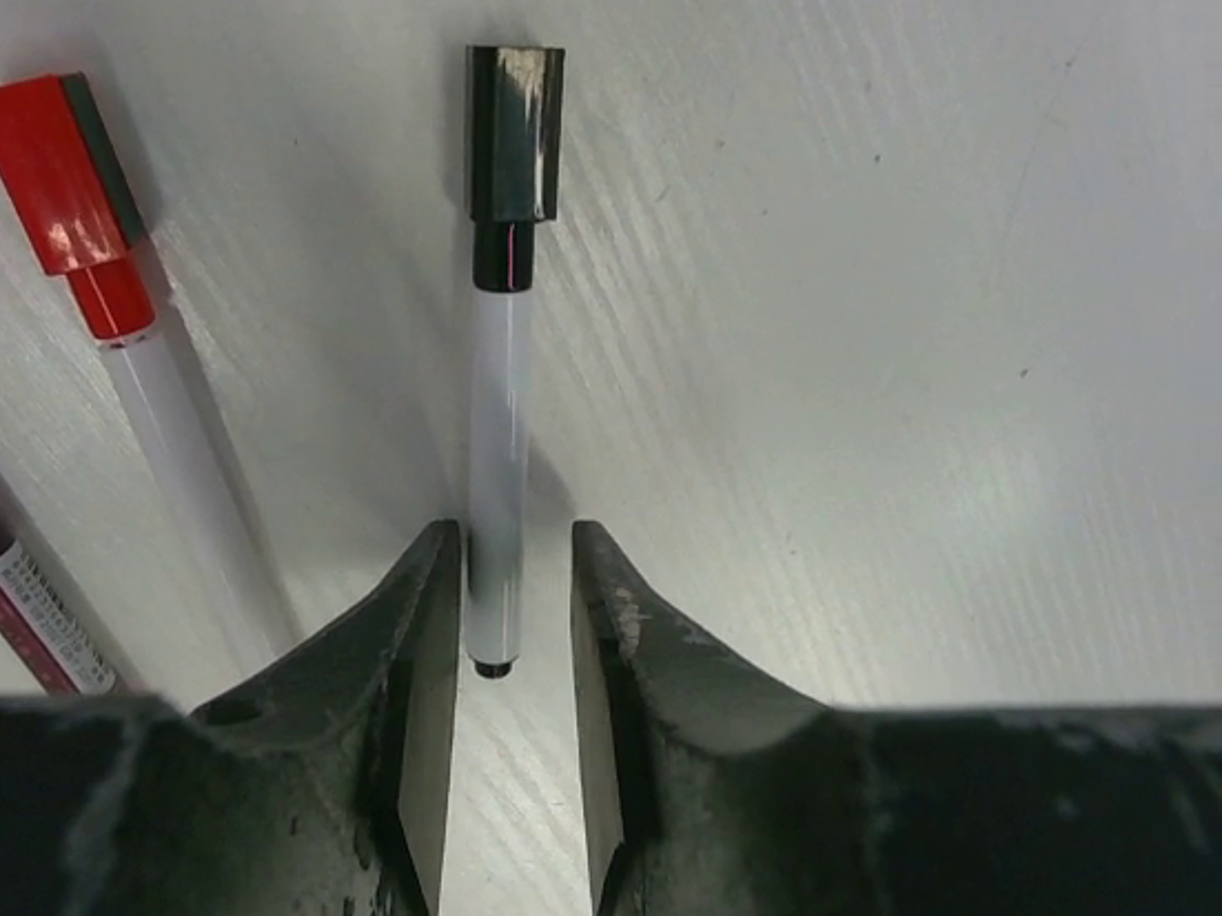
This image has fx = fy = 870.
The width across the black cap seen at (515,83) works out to 0.5in.
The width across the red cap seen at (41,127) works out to 0.5in.
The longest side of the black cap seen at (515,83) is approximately 0.9in.
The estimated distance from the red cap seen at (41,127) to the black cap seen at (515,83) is 2.3in.
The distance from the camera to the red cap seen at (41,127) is 4.0in.
